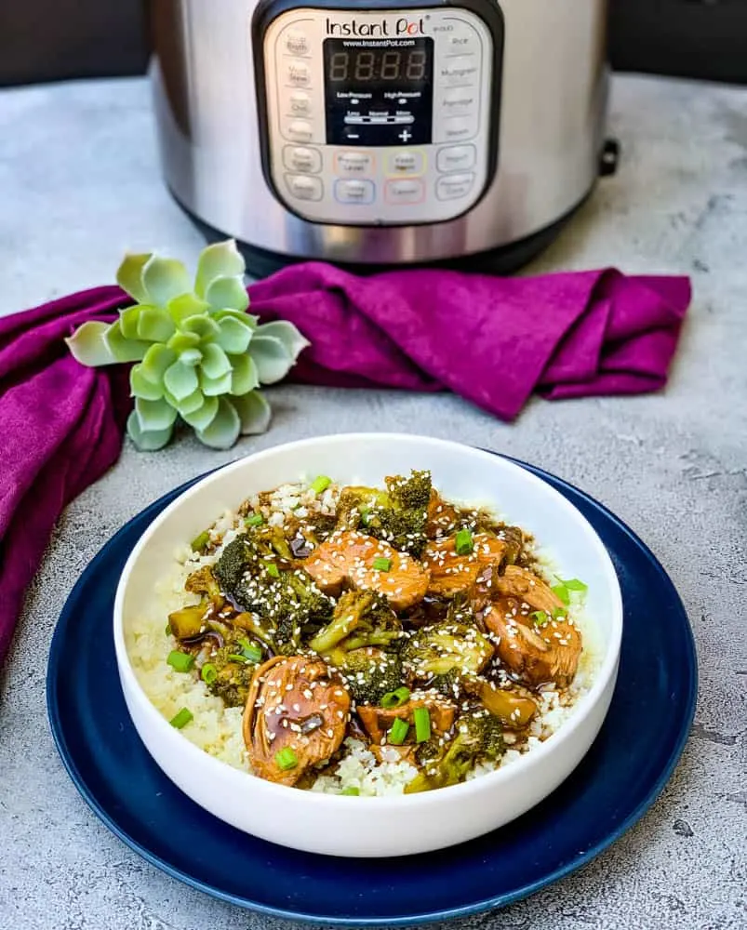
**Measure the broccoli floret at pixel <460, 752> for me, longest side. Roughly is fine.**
5 cm

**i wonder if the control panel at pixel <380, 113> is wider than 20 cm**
No

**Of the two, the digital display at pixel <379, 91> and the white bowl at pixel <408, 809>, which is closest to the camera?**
The white bowl

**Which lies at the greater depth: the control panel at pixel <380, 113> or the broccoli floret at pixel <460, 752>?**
The control panel

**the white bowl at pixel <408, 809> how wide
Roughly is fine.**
19 cm

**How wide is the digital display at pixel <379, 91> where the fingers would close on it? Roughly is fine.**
7 cm

